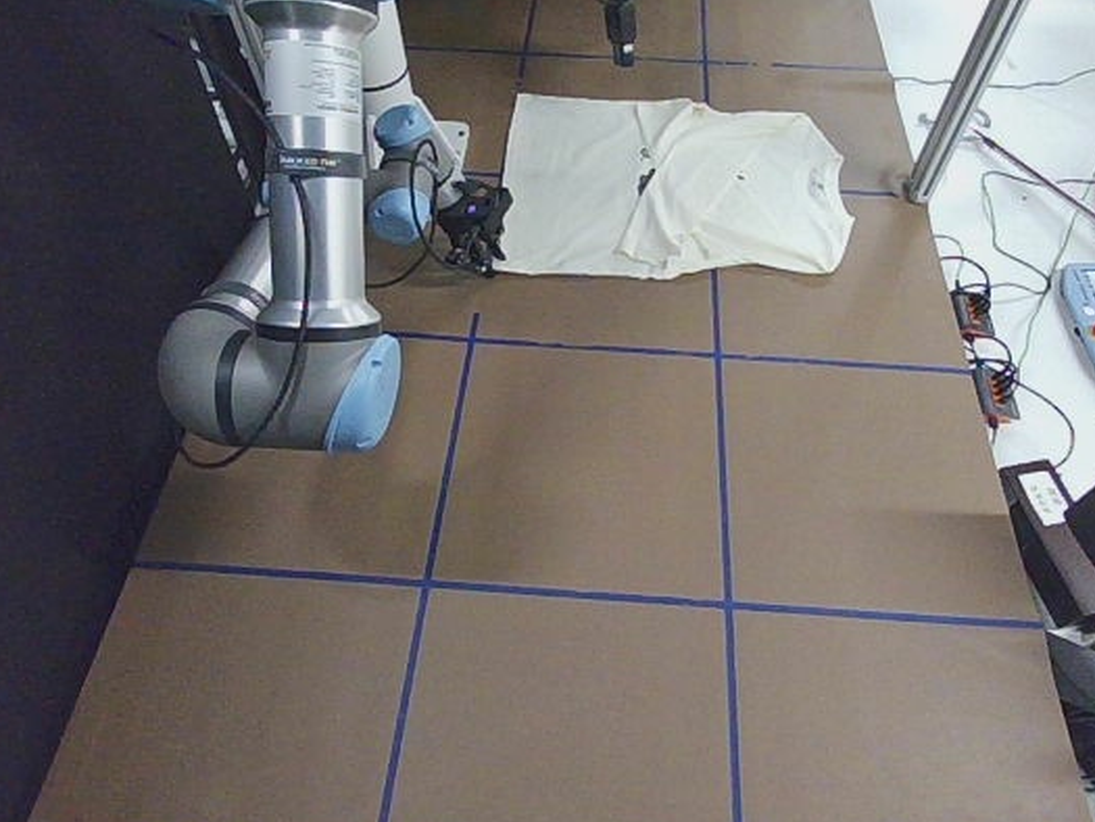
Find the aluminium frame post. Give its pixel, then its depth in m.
(989, 51), 1.173 m
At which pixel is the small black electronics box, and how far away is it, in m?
(970, 307), 1.378 m
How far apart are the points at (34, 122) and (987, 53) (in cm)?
128.5
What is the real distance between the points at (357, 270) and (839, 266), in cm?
91.3
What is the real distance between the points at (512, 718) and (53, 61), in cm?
92.3
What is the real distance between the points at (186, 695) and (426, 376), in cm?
52.9
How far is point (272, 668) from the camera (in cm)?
95.9
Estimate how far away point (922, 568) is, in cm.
103.4
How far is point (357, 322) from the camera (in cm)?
71.5
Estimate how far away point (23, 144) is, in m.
0.835
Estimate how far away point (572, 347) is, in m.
1.242
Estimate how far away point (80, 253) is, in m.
0.941
